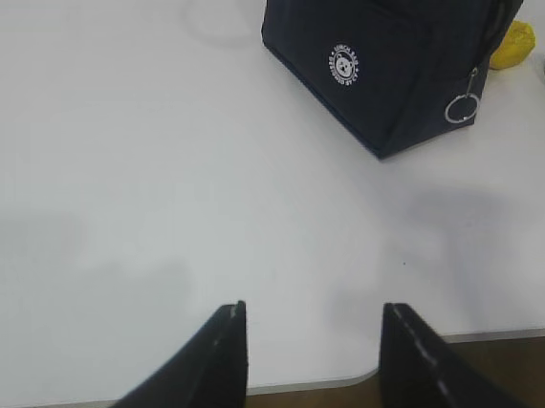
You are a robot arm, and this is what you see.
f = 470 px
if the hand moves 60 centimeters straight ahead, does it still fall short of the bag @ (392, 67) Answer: nope
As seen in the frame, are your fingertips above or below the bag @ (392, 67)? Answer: below
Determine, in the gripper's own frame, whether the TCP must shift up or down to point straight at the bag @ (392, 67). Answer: up
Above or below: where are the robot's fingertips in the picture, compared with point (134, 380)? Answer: above
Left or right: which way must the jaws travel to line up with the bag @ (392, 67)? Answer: right
